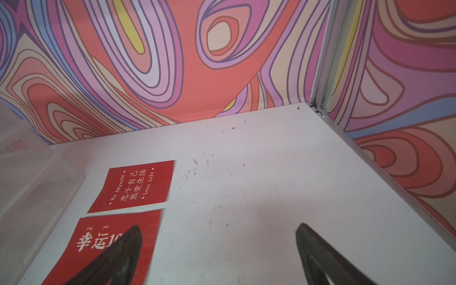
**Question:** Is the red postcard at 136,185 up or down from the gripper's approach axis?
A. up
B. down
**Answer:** B. down

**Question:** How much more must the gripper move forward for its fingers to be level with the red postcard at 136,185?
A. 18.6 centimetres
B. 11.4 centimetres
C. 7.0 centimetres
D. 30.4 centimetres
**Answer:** A. 18.6 centimetres

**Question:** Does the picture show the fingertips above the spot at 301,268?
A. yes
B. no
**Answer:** A. yes

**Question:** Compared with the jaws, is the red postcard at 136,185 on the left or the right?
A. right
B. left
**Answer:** B. left

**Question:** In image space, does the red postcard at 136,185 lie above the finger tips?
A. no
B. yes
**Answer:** B. yes

